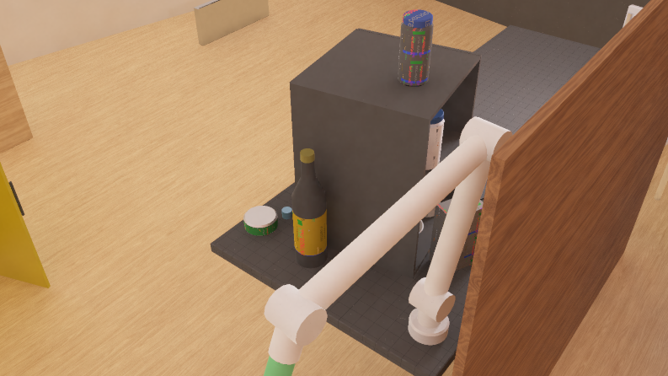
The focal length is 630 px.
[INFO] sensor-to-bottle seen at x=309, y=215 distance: 1.36 m
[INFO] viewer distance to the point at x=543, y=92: 2.11 m
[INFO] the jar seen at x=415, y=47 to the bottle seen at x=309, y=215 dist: 0.42 m
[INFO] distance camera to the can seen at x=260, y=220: 1.54 m
